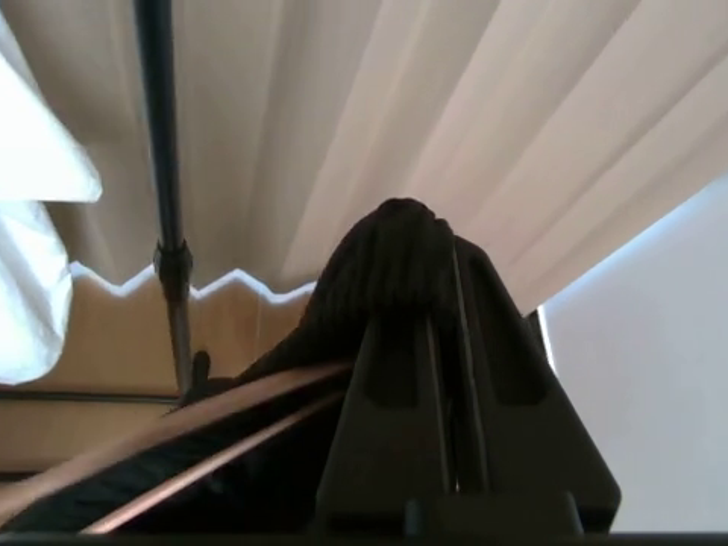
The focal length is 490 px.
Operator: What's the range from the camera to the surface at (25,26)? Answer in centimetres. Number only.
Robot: 65.6
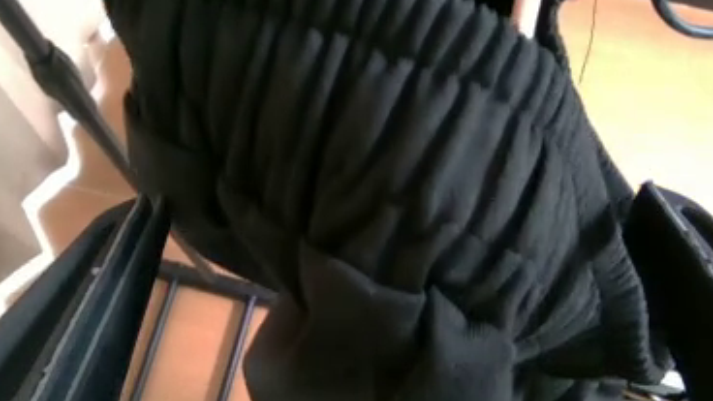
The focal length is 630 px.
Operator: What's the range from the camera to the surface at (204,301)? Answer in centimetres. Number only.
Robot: 127.3
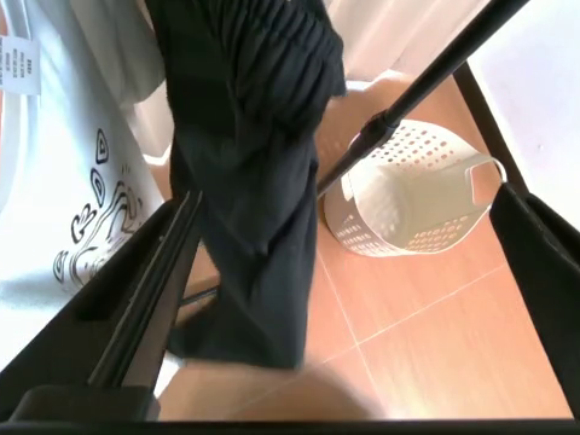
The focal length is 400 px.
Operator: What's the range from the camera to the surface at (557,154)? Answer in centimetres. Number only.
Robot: 125.4
